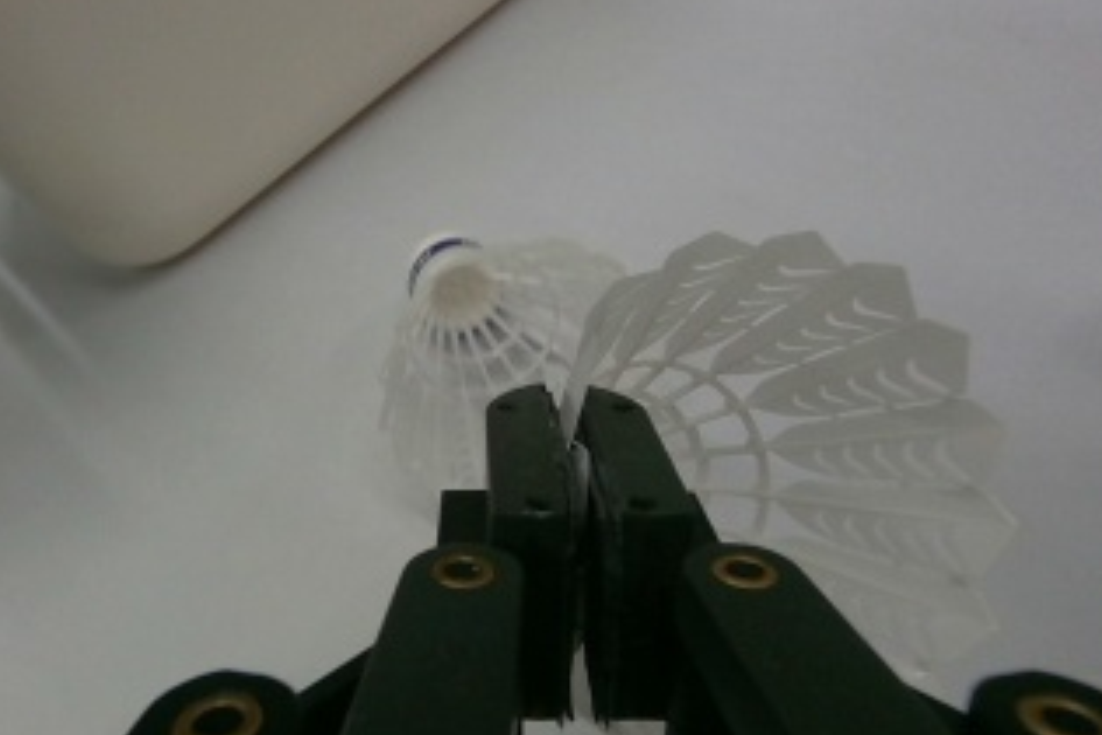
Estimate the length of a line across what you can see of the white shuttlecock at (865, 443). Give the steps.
Real size ≈ 7.5 cm
Edge pixels: (639, 277), (1002, 545)
Size in the image = √((1002 − 639)² + (545 − 277)²) = 451 px
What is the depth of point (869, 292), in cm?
13.8
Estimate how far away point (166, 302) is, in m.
0.268
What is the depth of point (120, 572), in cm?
20.2
